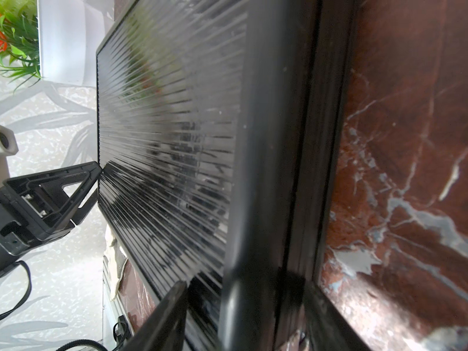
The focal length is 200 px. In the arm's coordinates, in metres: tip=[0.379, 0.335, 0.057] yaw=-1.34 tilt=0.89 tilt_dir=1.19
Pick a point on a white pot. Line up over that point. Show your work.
White pot: at (75, 26)
Where the gripper would land: (244, 289)
Gap right in the picture ~ -0.297 m
Gap up in the picture ~ 0.248 m
Picture right, in the arm's axes = (cos(yaw), sin(yaw)) = (cos(-1.34), sin(-1.34)) = (0.229, -0.973)
Picture up, in the arm's axes = (-sin(yaw), cos(yaw)) = (0.973, 0.229)
Move = gap right * picture right + gap up * picture up = -0.297 * (0.229, -0.973) + 0.248 * (0.973, 0.229) = (0.173, 0.346) m
New position = tip + move = (0.379, 0.335) + (0.173, 0.346) = (0.552, 0.681) m
Length of the move = sqrt(0.173**2 + 0.346**2) = 0.387 m
Already lined up (within 0.02 m)? 0.387 >= 0.02, so no
